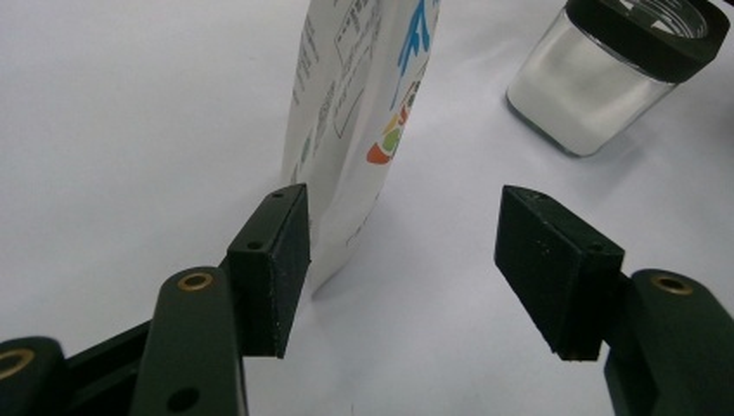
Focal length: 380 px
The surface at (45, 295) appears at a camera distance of 5.4 in.
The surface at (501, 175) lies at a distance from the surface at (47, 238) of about 8.6 in.
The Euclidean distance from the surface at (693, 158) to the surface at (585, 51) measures 5.9 in.
